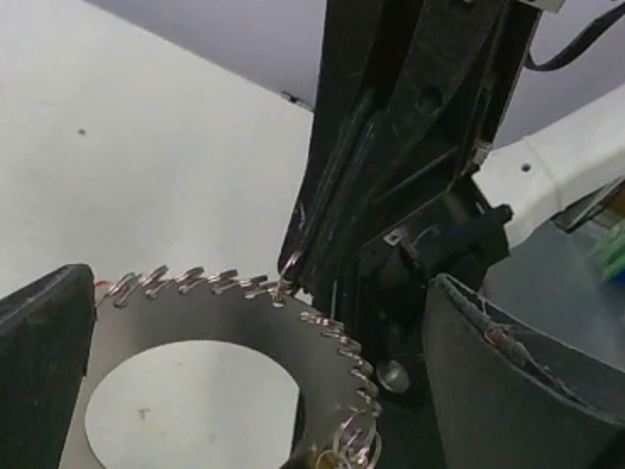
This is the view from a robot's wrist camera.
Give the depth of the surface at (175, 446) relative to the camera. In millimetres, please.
approx. 431 mm
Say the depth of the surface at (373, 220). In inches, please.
approx. 9.5 in
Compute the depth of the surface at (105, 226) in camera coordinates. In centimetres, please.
approx. 51.6 cm
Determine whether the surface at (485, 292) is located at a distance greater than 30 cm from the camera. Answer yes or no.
yes
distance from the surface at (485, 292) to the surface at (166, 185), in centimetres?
approx. 34.1 cm
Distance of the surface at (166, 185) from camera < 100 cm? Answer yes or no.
yes
